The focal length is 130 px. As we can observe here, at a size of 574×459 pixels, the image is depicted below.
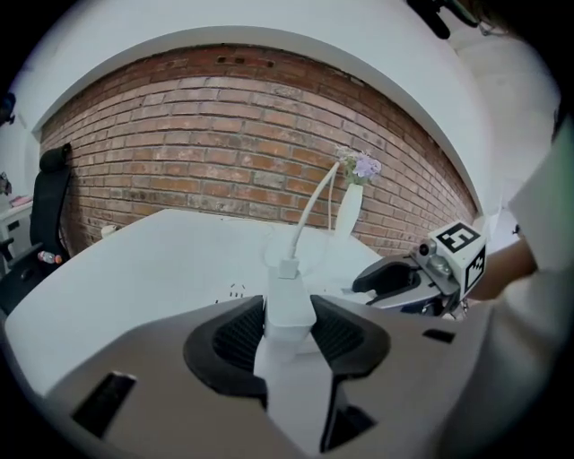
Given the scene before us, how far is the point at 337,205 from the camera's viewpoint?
563mm

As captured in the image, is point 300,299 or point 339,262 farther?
point 339,262

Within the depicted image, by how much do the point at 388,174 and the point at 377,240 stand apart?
35.8 centimetres

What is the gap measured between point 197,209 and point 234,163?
0.229 metres

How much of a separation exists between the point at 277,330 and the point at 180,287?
0.580ft

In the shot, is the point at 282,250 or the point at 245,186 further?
the point at 245,186

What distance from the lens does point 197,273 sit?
0.198 meters

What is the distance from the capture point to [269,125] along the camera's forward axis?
41.5cm

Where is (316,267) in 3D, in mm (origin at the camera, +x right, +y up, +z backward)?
(66, -87, -294)

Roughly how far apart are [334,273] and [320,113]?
0.566m

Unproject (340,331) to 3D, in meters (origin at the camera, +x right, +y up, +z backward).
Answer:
(0.030, -0.057, -0.062)

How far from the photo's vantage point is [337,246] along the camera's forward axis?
0.432 meters

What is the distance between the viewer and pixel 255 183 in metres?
0.480

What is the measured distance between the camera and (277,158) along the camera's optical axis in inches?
18.16

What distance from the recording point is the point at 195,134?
38.0 centimetres

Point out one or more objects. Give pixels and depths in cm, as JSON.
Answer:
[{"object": "charger", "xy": [290, 304], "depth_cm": 8.8}]

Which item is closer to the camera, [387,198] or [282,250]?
[282,250]

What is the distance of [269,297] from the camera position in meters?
0.092
